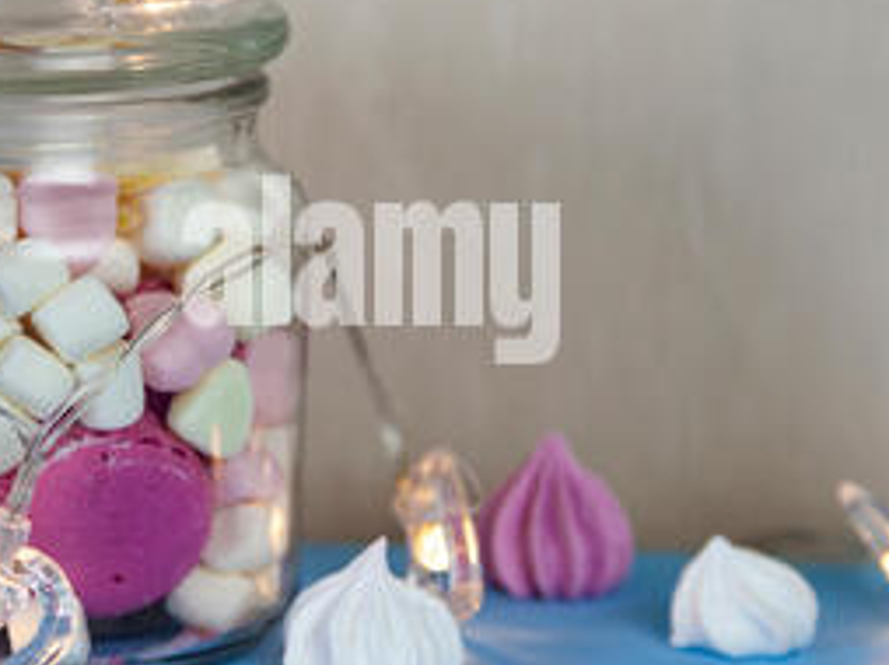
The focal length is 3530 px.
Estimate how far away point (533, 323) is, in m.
0.751
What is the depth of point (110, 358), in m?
0.644
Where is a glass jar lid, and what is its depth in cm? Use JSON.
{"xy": [22, 22], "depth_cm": 66.1}
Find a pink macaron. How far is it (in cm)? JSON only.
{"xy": [117, 512], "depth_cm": 64.2}
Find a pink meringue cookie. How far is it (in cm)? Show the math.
Pixel: (554, 530)
Opposite edges: (519, 470), (593, 593)
Apparent size = √((593 - 519)² + (593 - 470)²) = 144 px
Physical size ≈ 2.9 cm
Distance from the camera = focal length × physical size / apparent size = 3530 × 2.9 / 144 = 71.1 cm
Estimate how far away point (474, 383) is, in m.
0.756
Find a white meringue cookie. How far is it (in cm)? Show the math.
Pixel: (369, 638)
Opposite edges: (285, 628), (463, 652)
Apparent size = √((463 - 285)² + (652 - 628)²) = 180 px
Physical size ≈ 3.3 cm
Distance from the camera = focal length × physical size / apparent size = 3530 × 3.3 / 180 = 64.7 cm
